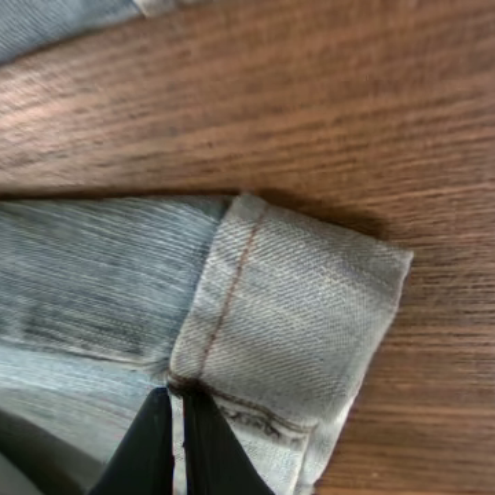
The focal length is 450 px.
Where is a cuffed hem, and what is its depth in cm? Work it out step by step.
Pixel: (299, 288)
Opposite edges: (188, 315), (361, 379)
Span in pixels = sqrt((361 - 188)^2 + (379 - 315)^2) = 184 px
Physical span ≈ 3.8 cm
Distance = focal length * physical span / span in pixels = 450 * 3.8 / 184 = 9.3 cm
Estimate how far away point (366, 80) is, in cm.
7.7
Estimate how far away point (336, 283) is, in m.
0.086
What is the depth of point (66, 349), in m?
0.112
